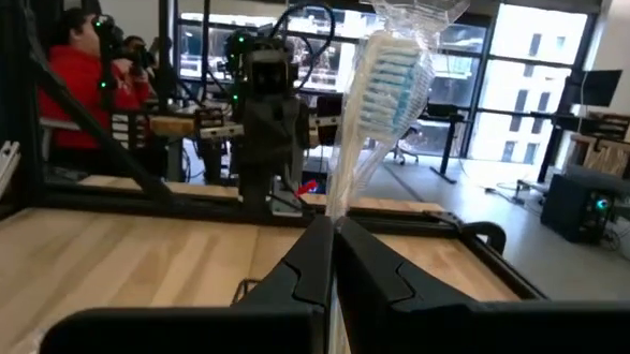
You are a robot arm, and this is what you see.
From the viewpoint of this photo, the spot at pixel (x=318, y=321) is 0.04 metres away.
Ranking the spot at pixel (x=89, y=160) and the spot at pixel (x=33, y=177) by depth, the farther comes out as the spot at pixel (x=89, y=160).
The spot at pixel (x=102, y=210) and the spot at pixel (x=33, y=177) are 0.11 metres apart.
A string stretched from the spot at pixel (x=318, y=321) to the spot at pixel (x=89, y=160) would measure 1.95 metres.
The estimated distance from the spot at pixel (x=519, y=4) to the spot at pixel (x=387, y=174) is 2.58 metres.
The spot at pixel (x=387, y=174) is at a depth of 3.89 metres.
Between the spot at pixel (x=519, y=4) and the spot at pixel (x=102, y=210), the one lying at greater depth is the spot at pixel (x=519, y=4).
The image puts the spot at pixel (x=54, y=143) at a depth of 1.61 metres.
